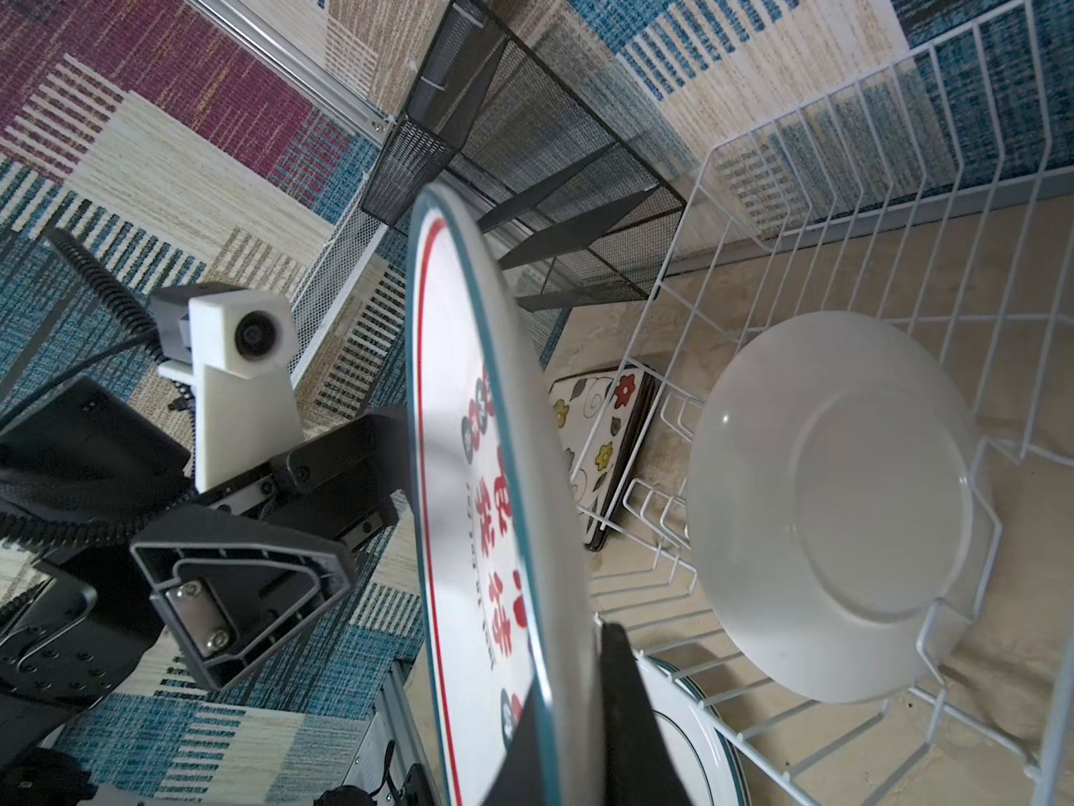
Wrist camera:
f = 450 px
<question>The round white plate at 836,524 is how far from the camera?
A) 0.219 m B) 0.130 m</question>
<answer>A</answer>
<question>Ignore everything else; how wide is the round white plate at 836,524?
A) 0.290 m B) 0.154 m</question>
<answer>B</answer>
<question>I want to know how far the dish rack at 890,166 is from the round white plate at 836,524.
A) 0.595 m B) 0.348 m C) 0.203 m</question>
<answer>B</answer>
